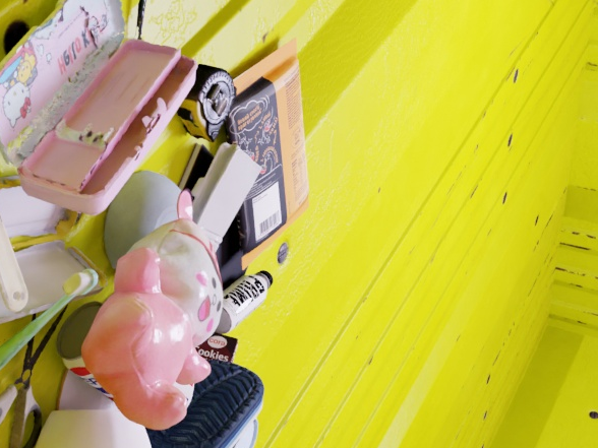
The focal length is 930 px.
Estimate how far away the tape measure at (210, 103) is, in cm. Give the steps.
Opposite edges: (223, 69), (193, 136)
True span ≈ 7.2 cm
Apparent span = sqrt((223 - 193)^2 + (136 - 69)^2) = 73 px
Distance = focal length * true span / apparent span = 930 * 7.2 / 73 = 91.7 cm
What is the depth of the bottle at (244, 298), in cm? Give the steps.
Opposite edges: (215, 330), (273, 279)
True span ≈ 9.0 cm
Apparent span = sqrt((273 - 215)^2 + (330 - 279)^2) = 77 px
Distance = focal length * true span / apparent span = 930 * 9.0 / 77 = 108.7 cm
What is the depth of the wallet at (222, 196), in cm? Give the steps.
Opposite edges: (244, 151), (200, 228)
True span ≈ 9.4 cm
Apparent span = sqrt((244 - 200)^2 + (228 - 151)^2) = 89 px
Distance = focal length * true span / apparent span = 930 * 9.4 / 89 = 98.2 cm
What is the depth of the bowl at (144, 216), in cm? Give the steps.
Opposite edges: (103, 245), (178, 187)
True span ≈ 9.2 cm
Apparent span = sqrt((178 - 103)^2 + (245 - 187)^2) = 95 px
Distance = focal length * true span / apparent span = 930 * 9.2 / 95 = 90.1 cm
